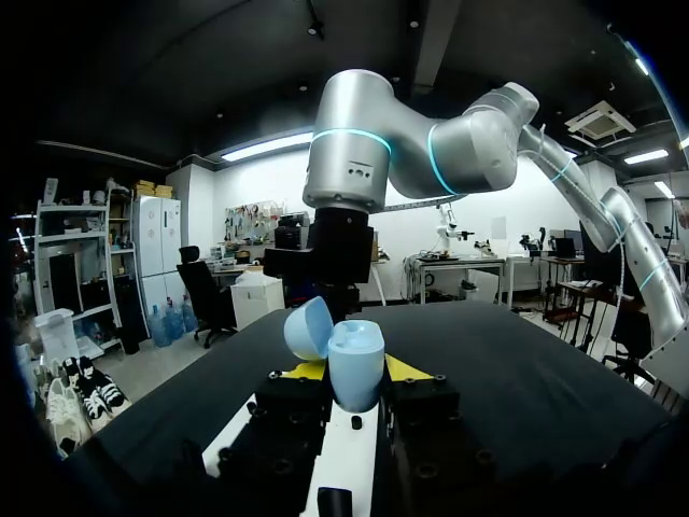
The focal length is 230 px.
depth separation the light blue earbud case at (x=355, y=361) to point (x=249, y=161) - 305 centimetres
depth separation point (x=383, y=83) to point (x=266, y=206) - 292 centimetres
depth separation point (x=226, y=349) to point (x=484, y=232) - 250 centimetres
range to point (x=182, y=246) - 273 centimetres
point (x=178, y=195) camera range - 267 centimetres
